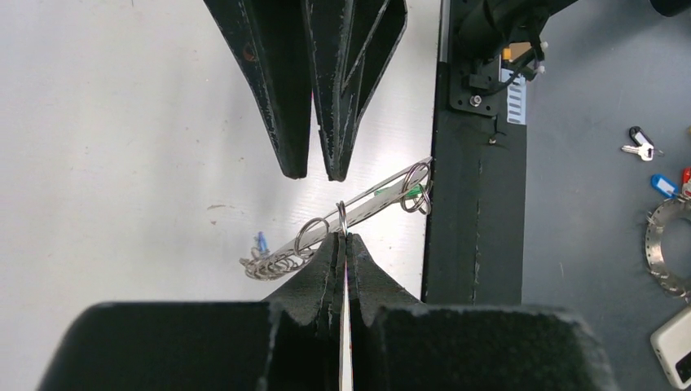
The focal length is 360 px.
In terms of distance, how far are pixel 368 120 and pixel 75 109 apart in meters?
0.299

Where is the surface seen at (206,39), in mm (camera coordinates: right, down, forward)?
(-154, -171, 377)

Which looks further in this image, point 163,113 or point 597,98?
point 597,98

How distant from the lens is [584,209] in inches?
18.58

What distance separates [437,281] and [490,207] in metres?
0.115

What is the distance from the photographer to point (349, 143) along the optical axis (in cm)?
15.2

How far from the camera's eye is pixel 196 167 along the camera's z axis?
362 millimetres

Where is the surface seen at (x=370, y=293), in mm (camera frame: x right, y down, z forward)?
(5, 22, 84)

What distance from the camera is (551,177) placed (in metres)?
0.464

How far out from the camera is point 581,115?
0.488 m

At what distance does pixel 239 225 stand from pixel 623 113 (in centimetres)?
55.0

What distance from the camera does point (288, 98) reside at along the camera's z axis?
14.5cm

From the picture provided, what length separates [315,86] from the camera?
0.413 ft

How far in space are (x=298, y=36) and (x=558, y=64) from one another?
476 millimetres

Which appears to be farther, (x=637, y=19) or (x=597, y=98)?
(x=637, y=19)

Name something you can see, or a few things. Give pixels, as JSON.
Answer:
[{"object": "keyring", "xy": [405, 195]}]

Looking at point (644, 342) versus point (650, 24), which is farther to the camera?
point (650, 24)

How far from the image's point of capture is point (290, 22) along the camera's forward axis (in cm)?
14.1
